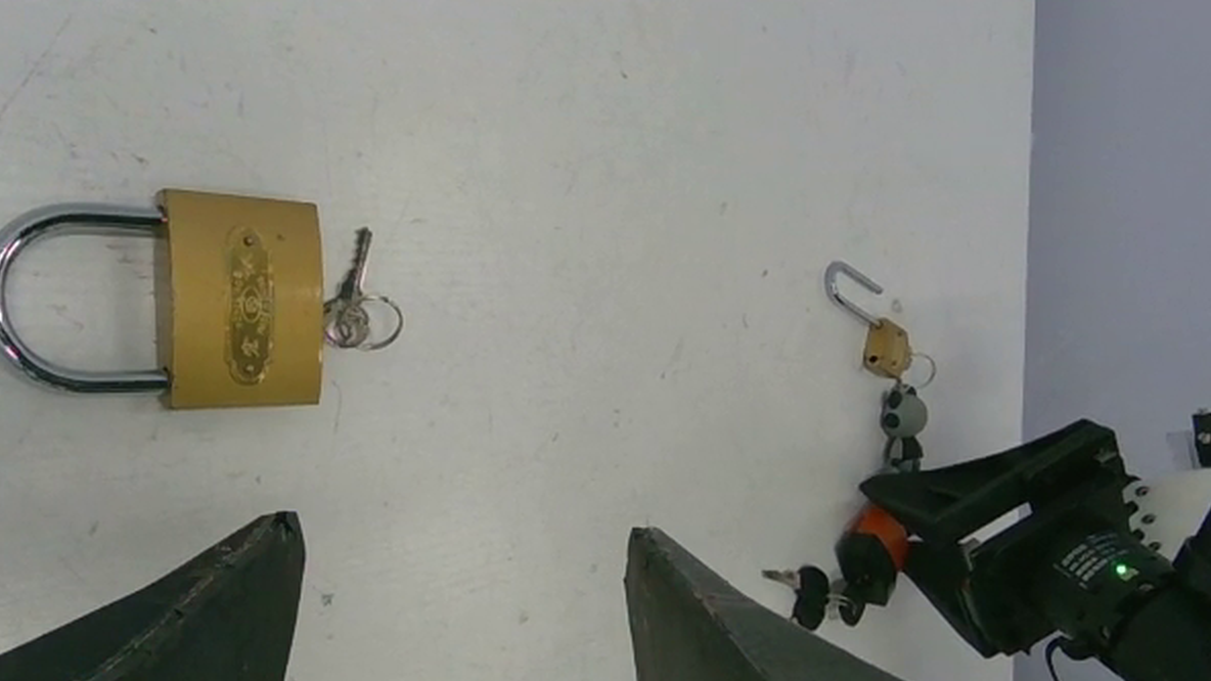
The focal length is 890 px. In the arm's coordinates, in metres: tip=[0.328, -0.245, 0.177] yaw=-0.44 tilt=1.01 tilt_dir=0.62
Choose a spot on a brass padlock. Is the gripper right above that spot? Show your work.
Brass padlock: at (250, 326)
Where the gripper would land: (151, 465)
Error right in the picture ≈ 0.026 m
Error up in the picture ≈ 0.044 m
Picture right, in the arm's axes = (cos(yaw), sin(yaw)) = (cos(-0.44), sin(-0.44)) = (0.905, -0.426)
Picture up, in the arm's axes = (-sin(yaw), cos(yaw)) = (0.426, 0.905)
Move = error right × picture right + error up × picture up = 0.026 × (0.905, -0.426) + 0.044 × (0.426, 0.905) = (0.042, 0.029) m
Target = tip + move = (0.328, -0.245) + (0.042, 0.029) = (0.370, -0.216) m
Distance to move = √(0.042² + 0.029²) = 0.051 m
Lined up (within 0.02 m)? 0.051 ≥ 0.02, so no
